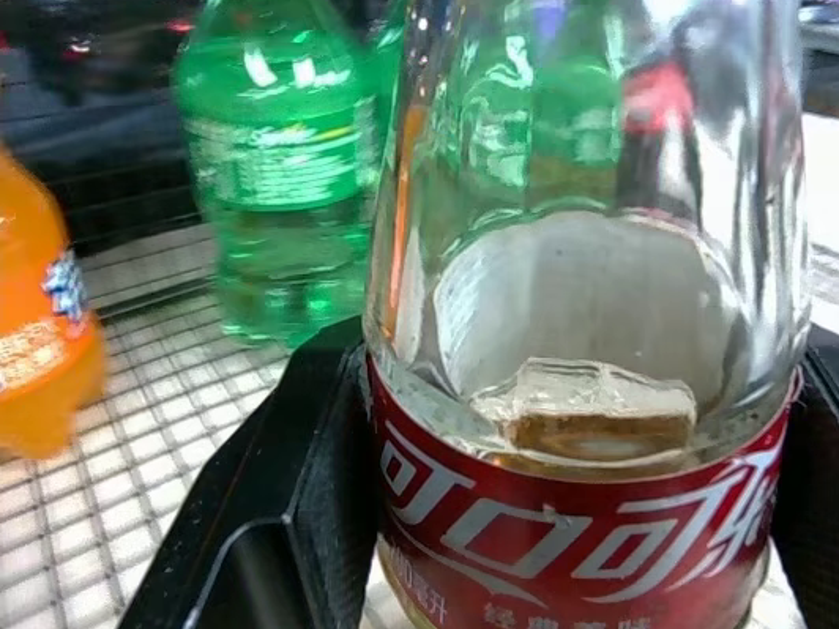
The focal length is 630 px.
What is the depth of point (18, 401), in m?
0.177
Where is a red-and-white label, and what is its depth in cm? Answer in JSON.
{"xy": [527, 566], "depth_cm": 6.2}
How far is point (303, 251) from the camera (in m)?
0.218
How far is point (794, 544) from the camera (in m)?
0.073
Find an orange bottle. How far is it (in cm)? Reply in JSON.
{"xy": [51, 336], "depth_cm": 18.3}
